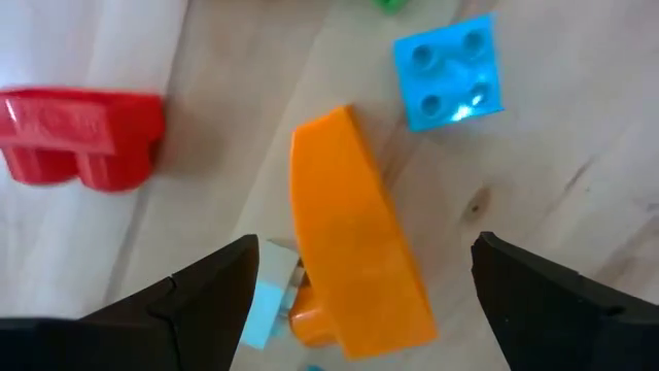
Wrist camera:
How much farther forward along the tool axis is the blue block seen at [445, 56] than the fingertips in cm? A rough figure will do. Leave out the unit.
2

pointing line of jaws within 3 cm of the blue block seen at [445, 56]
(Y/N)
N

In this picture, how far from the camera is the red block seen at [76, 133] in cm? A rough figure will do. Leave out the unit.
12

Along the gripper frame's vertical axis, how far is the orange block seen at [362, 307] from where the gripper points in cm? A rough figure will do. Leave out the unit. Positive means down.
+3

What left/right and up/down correction puts the red block seen at [76, 133] dead ahead of the jaws in cm? A rough figure will do. Leave out the unit. Positive means right and down.
[-10, -3]

